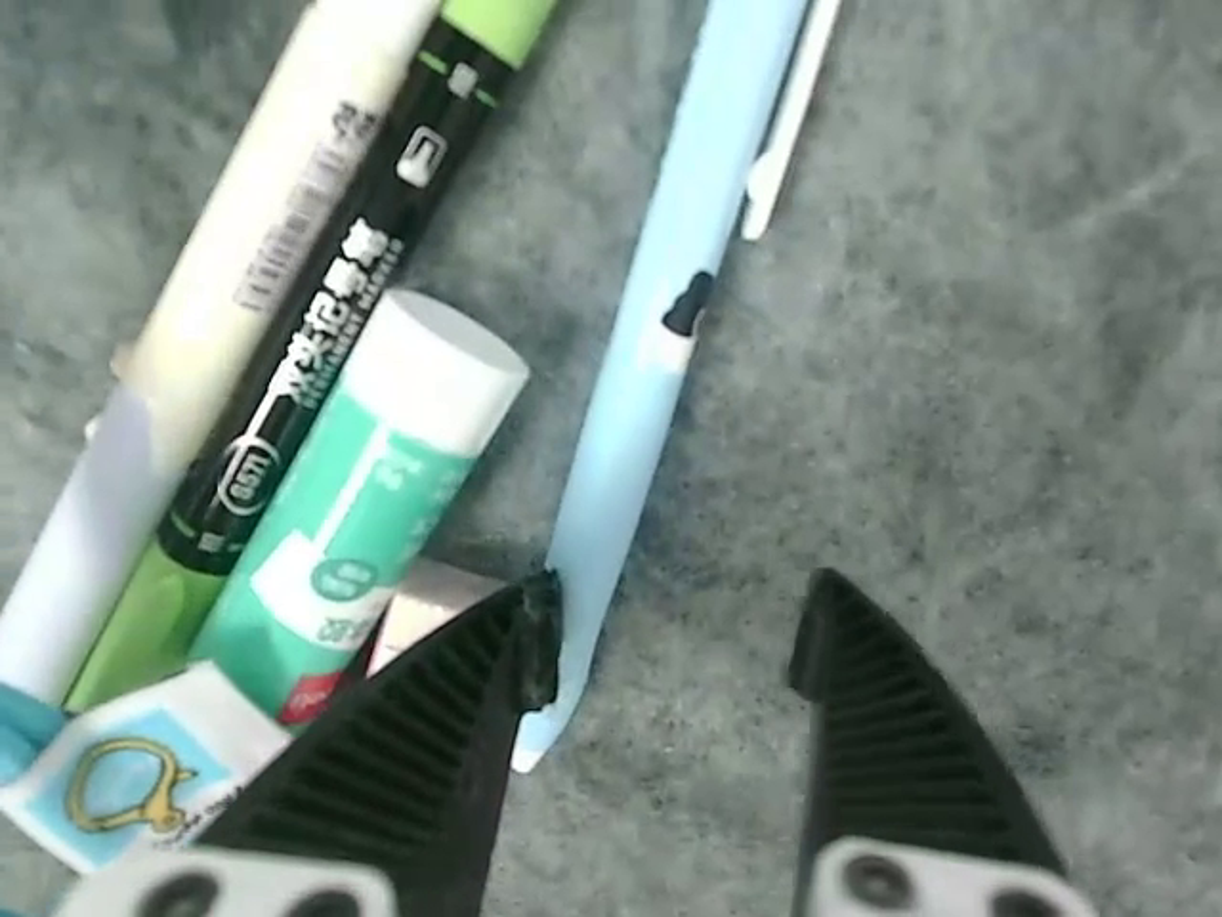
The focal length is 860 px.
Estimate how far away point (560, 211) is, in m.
0.11
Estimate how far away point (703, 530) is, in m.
0.12
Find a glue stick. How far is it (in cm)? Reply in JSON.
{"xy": [365, 516], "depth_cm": 10.1}
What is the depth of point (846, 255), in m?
0.11
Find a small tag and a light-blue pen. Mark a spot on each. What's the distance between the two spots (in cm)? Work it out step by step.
Small tag: pixel (113, 784), depth ≈ 9.6 cm
Light-blue pen: pixel (652, 323), depth ≈ 10.6 cm
Difference across the image ≈ 8.0 cm
Depth difference = 10.6 − 9.6 = 1.0 cm
Total distance = √(difference across the image² + depth difference²) = √(8.0² + 1.0²) = 8.1 cm
